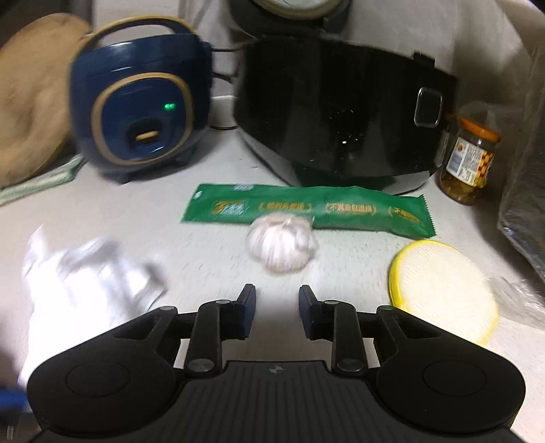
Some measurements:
Could you check if the black appliance @ (x=340, y=119) is closer to the camera than 400 millimetres? (yes/no)
Answer:
yes
Find the garlic bulb. Give the pixel, then the depth in mm.
Answer:
(x=280, y=242), 181 millimetres
Tell me how far into the scene the point at (x=359, y=116) sits, measured from the camera.
Answer:
around 204 millimetres
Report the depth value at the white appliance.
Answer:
I can't spot any white appliance.
Identify the one closer to the camera: the point at (x=444, y=122) or the point at (x=368, y=317).
Answer:
the point at (x=368, y=317)
Can the camera see the jar right now? (yes/no)
Answer:
yes
